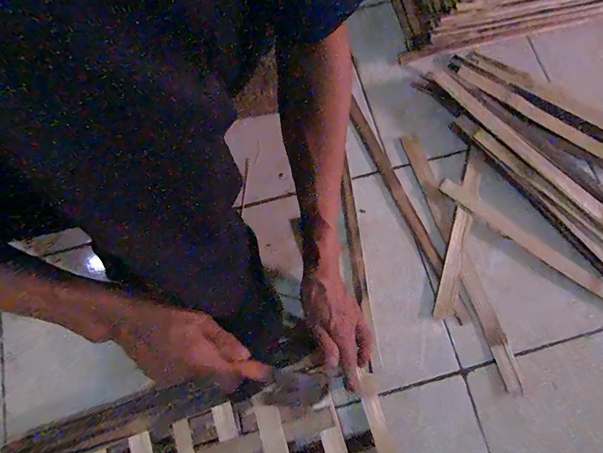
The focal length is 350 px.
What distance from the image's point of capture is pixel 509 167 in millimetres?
508

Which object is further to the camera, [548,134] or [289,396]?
[548,134]

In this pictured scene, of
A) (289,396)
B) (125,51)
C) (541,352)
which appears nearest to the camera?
(125,51)

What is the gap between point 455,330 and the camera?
0.47 metres

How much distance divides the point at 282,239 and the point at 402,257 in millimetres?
176

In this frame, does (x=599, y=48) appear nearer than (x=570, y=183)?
No

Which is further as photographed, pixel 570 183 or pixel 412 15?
pixel 412 15

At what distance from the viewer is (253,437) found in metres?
0.40

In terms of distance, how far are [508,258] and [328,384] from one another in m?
0.31

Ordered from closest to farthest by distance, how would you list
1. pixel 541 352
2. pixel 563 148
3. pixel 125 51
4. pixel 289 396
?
1. pixel 125 51
2. pixel 289 396
3. pixel 541 352
4. pixel 563 148

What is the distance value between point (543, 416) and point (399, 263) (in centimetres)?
25.7

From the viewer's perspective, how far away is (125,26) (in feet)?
1.05

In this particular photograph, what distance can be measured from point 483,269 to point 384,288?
0.473 ft

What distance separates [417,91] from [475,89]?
0.283 ft

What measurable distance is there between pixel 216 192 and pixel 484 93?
43.4 cm

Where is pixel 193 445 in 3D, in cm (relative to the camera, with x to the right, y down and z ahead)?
(-12.1, 24.8, 40.2)

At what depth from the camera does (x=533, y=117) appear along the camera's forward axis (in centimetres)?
51.9

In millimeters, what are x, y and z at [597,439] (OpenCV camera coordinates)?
(364, 260, 430)

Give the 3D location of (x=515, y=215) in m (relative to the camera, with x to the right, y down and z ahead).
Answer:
(0.311, -0.016, 0.504)

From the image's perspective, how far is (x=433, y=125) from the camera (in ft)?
1.77

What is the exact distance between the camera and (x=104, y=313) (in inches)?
12.88

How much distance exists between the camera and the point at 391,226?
0.52m

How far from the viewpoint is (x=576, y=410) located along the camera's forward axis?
0.44m
